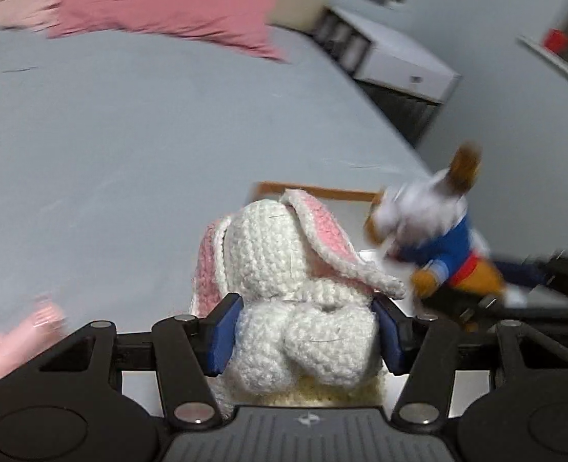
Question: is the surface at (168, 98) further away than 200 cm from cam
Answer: No.

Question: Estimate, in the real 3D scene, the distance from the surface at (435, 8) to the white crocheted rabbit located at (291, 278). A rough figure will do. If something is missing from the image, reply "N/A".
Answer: 173 cm.

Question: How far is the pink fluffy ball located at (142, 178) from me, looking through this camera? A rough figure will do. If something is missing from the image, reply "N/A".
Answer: N/A

